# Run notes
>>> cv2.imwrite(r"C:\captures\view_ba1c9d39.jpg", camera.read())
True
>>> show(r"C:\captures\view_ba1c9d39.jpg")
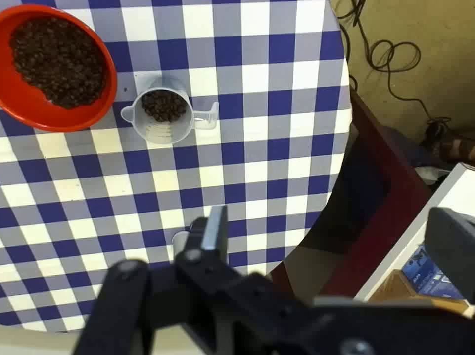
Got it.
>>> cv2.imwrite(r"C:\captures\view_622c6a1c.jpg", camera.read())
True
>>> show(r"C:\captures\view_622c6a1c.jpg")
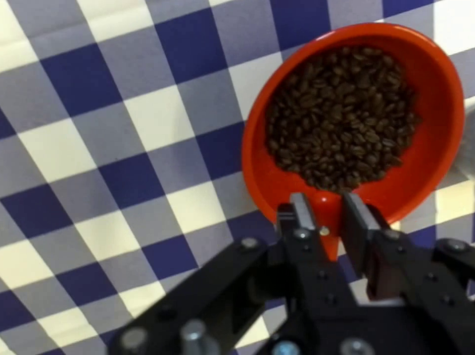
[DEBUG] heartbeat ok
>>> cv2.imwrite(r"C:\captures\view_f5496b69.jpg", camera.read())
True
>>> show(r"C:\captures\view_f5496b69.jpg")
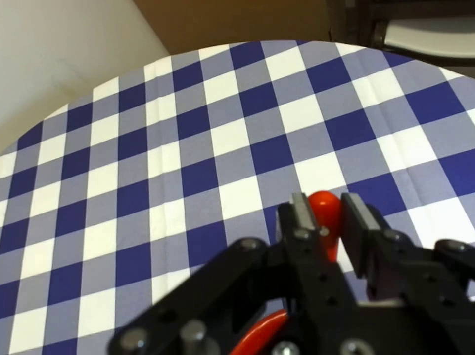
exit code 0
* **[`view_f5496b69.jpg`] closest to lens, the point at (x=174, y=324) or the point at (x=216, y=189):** the point at (x=174, y=324)
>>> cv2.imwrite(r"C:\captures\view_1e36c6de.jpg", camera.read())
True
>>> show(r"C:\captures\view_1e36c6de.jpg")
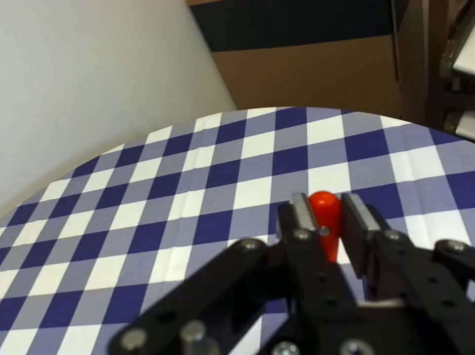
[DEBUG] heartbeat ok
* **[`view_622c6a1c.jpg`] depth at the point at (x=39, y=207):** 298 millimetres
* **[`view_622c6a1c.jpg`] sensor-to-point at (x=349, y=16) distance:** 260 millimetres
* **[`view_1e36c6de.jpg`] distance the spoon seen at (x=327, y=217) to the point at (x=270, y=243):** 200 millimetres
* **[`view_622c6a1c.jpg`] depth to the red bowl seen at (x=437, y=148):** 268 millimetres
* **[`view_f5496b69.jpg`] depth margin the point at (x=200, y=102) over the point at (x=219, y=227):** 88 millimetres
